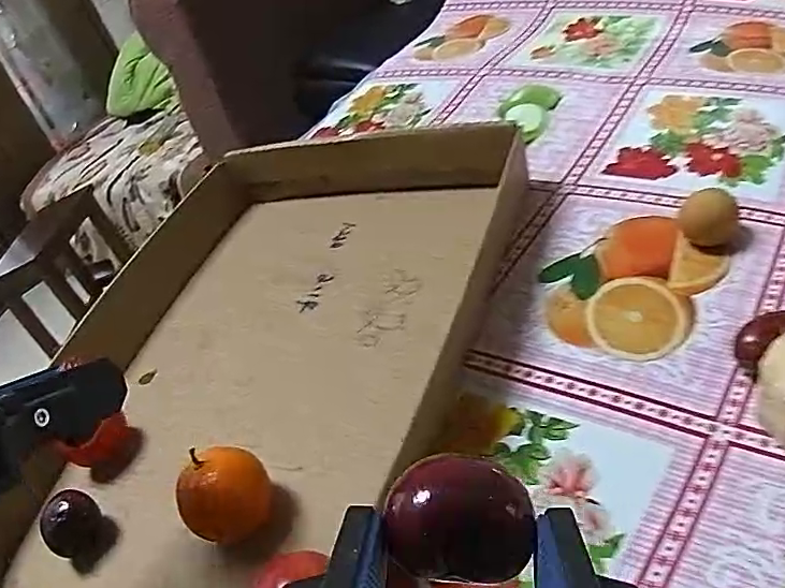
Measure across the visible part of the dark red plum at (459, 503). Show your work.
Actual size ≈ 2.4 cm
Opposite edges: (452, 581), (465, 455)
Size in the image = √((465 - 452)² + (581 - 455)²) = 127 px
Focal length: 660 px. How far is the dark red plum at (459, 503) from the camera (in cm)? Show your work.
Distance from the camera = focal length · actual size / size in the image = 660 · 2.4 / 127 = 12.5 cm
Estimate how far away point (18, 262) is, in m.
1.503
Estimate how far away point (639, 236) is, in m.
0.297
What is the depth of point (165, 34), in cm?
120.0
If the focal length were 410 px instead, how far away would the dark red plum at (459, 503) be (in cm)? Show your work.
Distance from the camera = focal length · actual size / size in the image = 410 · 2.4 / 127 = 7.7 cm
